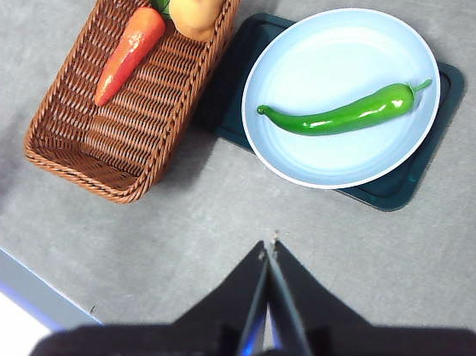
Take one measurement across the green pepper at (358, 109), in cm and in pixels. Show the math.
True size ≈ 14.0 cm
Edge pixels: (273, 123), (414, 100)
Apparent size = √((414 - 273)² + (123 - 100)²) = 143 px
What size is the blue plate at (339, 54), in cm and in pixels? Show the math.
True size ≈ 19.5 cm
Edge pixels: (250, 143), (430, 53)
Apparent size = √((430 - 250)² + (143 - 53)²) = 201 px
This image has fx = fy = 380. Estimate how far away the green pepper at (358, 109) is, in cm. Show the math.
Distance from the camera = focal length × true size / apparent size = 380 × 14.0 / 143 = 37.2 cm
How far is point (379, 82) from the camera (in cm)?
40.3
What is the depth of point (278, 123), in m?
0.407
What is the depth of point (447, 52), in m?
0.397
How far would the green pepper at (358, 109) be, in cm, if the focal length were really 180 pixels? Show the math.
Distance from the camera = focal length × true size / apparent size = 180 × 14.0 / 143 = 17.6 cm
